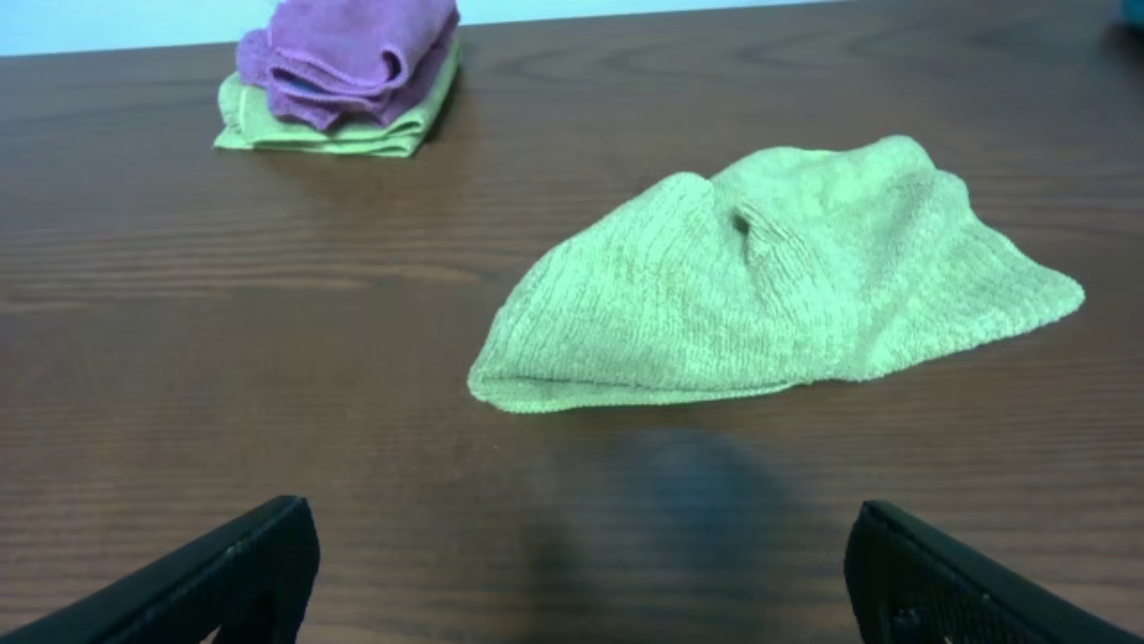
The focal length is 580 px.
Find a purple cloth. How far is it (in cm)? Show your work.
Pixel: (360, 42)
Edge pixels: (270, 48), (429, 48)
Size in pixels = 429 − 270 = 159 px
Physical size ≈ 9.6 cm
Distance from the camera = focal length × physical size ÷ size in pixels = 580 × 9.6 ÷ 159 = 35.0 cm
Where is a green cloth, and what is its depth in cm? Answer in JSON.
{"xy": [808, 269], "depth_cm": 27.0}
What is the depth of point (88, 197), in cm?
38.3
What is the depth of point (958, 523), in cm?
21.9
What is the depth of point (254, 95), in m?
0.397
